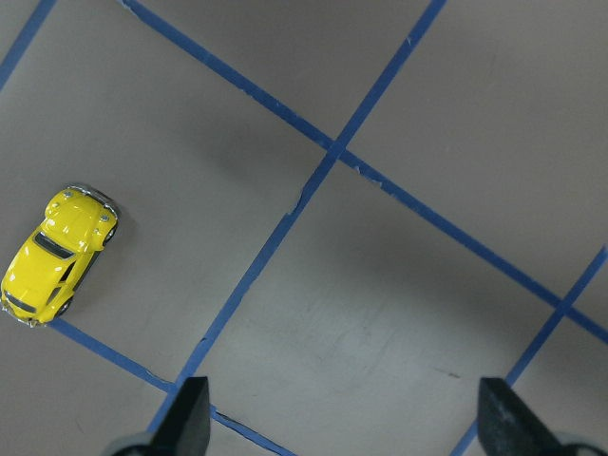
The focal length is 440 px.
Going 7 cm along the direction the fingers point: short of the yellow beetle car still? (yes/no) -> Yes
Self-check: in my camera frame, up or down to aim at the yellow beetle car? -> Should be up.
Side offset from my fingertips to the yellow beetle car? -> It's 19.3 cm left.
